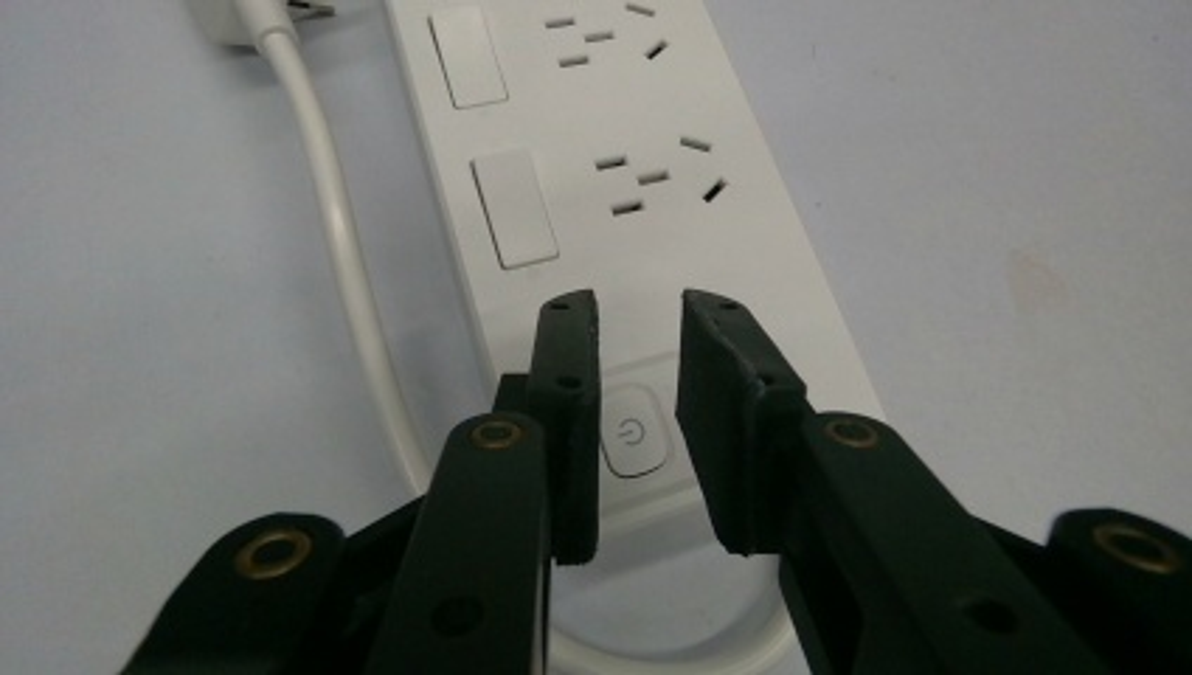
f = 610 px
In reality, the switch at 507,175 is 1.2 cm wide.
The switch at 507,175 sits 14.3 cm from the camera.
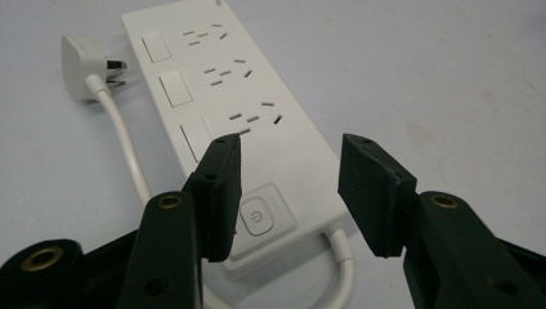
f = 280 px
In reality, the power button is 1.3 cm wide.
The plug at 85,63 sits 17.8 cm from the camera.
